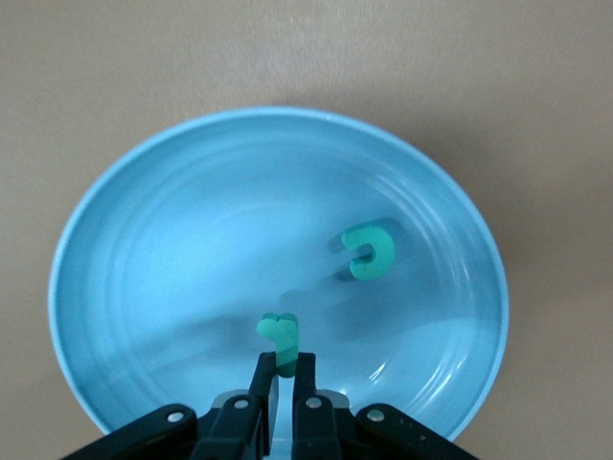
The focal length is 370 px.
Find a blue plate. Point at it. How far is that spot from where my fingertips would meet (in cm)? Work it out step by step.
Where the fingertips would meet: at (286, 374), depth ≈ 16.4 cm
Blue plate: at (171, 249), depth ≈ 16.8 cm
Forward = object depth - fingertip depth = 16.8 - 16.4 = 0.4 cm
Right of the fingertips ≈ -5.2 cm
Down from the fingertips ≈ -5.5 cm
Distance = sqrt(forward^2 + right^2 + down^2) = sqrt(0.4^2 + (-5.2)^2 + (-5.5)^2) = 7.6 cm
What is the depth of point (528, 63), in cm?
15.1
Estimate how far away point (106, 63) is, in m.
0.15
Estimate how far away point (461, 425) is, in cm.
17.5
